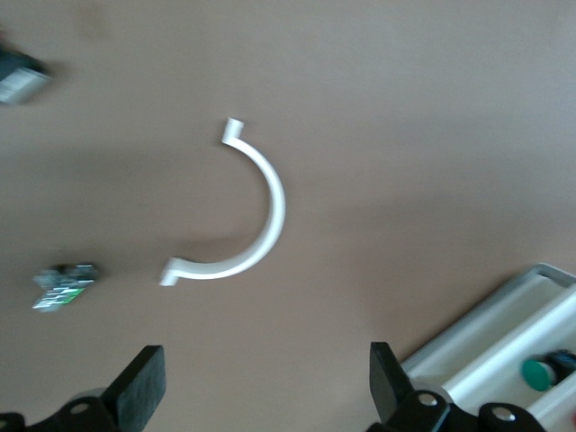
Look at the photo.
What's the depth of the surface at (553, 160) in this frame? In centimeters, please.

Approx. 47.3 centimeters.

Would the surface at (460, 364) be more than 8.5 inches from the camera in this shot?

Yes.

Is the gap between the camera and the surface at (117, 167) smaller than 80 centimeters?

Yes.

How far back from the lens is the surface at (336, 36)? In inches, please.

Approx. 14.1 inches.

